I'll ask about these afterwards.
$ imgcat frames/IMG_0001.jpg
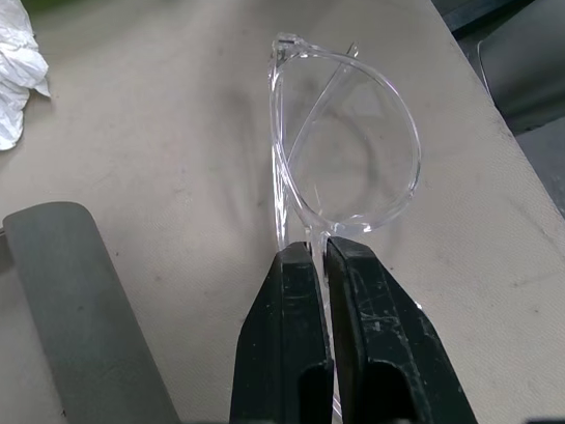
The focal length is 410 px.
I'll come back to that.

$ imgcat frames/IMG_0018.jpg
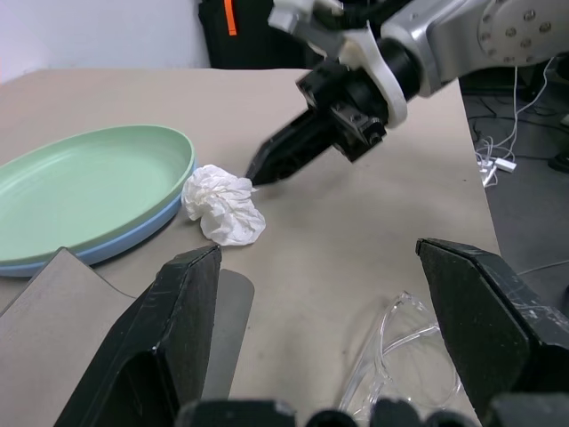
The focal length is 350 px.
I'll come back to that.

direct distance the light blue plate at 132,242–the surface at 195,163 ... 92mm.
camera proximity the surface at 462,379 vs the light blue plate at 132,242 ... The surface at 462,379.
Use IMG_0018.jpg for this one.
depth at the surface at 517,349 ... 61mm.
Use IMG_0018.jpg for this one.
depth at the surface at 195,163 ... 298mm.
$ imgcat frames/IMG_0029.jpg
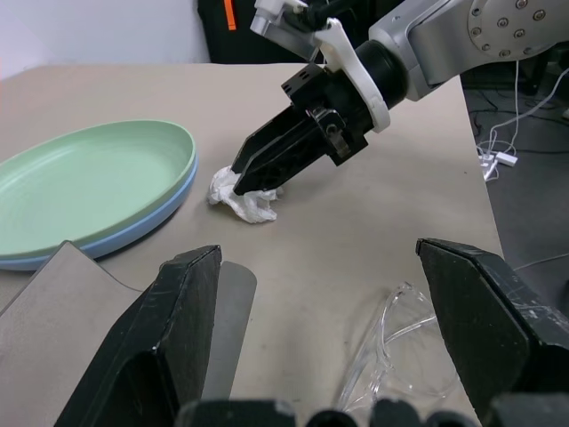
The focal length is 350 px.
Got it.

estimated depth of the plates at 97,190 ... 288mm.
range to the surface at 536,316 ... 61mm.
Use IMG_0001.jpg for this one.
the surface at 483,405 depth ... 118mm.
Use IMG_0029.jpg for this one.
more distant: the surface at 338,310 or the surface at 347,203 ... The surface at 347,203.
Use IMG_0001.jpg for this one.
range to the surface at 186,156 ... 143mm.
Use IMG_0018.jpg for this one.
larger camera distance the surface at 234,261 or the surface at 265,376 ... The surface at 234,261.
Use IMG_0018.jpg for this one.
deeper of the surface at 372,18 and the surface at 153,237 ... The surface at 153,237.
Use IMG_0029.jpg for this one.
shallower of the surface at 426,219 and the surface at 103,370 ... The surface at 103,370.
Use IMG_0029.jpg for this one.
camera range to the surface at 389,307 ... 195mm.
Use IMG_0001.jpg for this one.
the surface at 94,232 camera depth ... 126mm.
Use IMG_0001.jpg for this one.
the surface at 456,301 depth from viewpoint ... 124mm.
